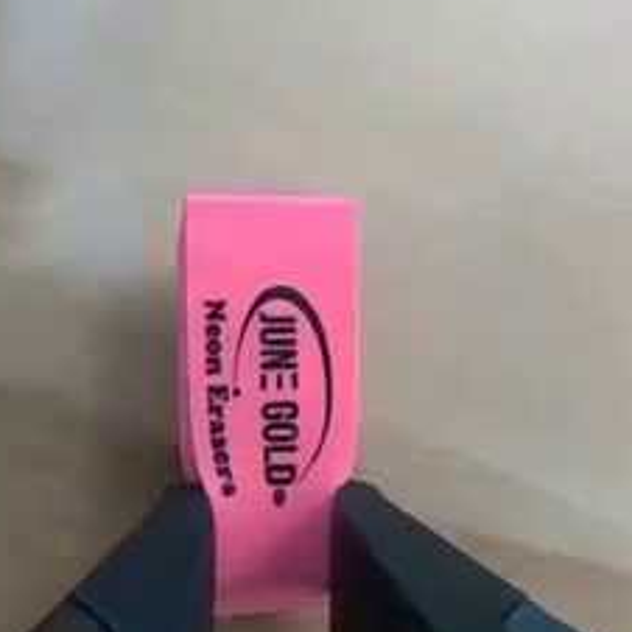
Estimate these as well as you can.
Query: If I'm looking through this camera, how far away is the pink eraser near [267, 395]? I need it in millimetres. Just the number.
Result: 99
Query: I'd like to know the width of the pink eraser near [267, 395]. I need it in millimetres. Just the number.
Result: 20
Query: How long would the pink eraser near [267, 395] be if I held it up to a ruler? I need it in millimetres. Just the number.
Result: 46
